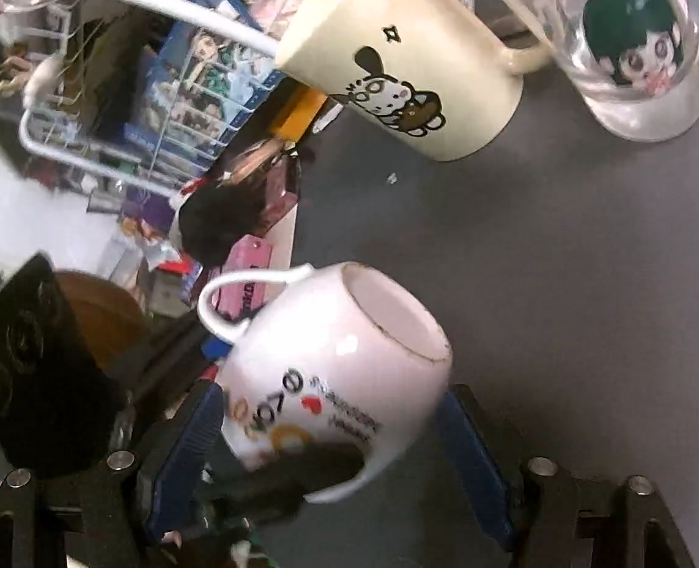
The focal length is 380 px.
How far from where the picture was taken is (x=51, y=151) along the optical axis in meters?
0.362

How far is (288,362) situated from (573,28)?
0.402 ft

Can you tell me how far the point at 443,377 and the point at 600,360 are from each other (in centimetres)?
5.2

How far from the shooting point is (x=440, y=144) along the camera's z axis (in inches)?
6.58

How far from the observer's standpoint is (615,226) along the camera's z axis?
0.103 meters

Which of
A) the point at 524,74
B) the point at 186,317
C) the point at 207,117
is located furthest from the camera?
the point at 207,117

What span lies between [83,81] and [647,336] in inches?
17.92

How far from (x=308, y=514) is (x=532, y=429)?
146 mm

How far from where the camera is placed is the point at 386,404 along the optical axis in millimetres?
102

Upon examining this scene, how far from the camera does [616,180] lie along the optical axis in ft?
0.343

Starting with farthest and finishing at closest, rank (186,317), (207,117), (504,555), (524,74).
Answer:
(207,117) > (186,317) > (524,74) > (504,555)

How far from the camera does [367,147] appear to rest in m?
0.253

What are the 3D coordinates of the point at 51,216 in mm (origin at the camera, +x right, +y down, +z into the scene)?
(-723, -168, 695)

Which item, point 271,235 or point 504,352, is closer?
point 504,352

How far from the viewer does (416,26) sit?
0.382 ft

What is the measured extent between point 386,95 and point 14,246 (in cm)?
96.4

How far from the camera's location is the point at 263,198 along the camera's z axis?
0.344 meters

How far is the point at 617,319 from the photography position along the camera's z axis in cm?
9.6

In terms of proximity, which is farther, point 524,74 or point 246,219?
point 246,219

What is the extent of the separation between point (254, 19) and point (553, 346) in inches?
10.29

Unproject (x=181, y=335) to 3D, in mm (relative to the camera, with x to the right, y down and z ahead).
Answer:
(-88, 27, 183)

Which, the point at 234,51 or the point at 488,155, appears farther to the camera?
the point at 234,51

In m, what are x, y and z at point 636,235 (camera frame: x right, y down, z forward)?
(0.094, -0.016, 0.096)
